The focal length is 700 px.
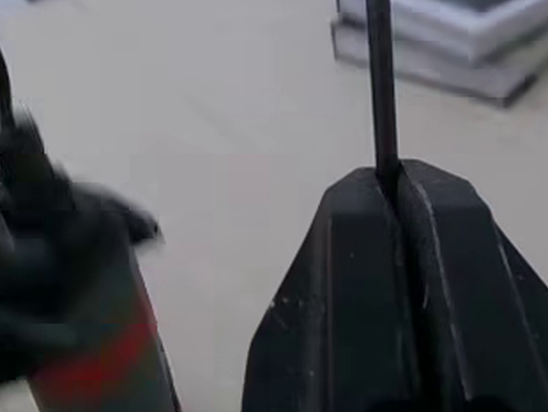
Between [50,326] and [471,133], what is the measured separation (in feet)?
1.196

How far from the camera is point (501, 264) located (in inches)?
2.70

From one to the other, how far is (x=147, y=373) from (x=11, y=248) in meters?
0.050

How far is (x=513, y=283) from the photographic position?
67 millimetres

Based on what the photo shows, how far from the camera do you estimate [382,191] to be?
91 millimetres

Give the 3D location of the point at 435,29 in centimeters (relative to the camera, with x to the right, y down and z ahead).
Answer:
(11.4, -12.4, 47.4)

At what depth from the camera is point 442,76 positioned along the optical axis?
0.503m

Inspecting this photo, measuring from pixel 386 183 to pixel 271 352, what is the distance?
3.3 cm

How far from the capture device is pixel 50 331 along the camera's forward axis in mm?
162

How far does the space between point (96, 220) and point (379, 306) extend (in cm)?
11.5

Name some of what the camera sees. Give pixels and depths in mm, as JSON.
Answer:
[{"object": "electric screwdriver", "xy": [89, 356], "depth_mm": 172}]

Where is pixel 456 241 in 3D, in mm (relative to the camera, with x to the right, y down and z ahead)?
(19, 4, 70)

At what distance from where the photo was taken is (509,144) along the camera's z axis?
0.452 metres

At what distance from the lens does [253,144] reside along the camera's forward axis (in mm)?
496

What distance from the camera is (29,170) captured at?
0.521 feet
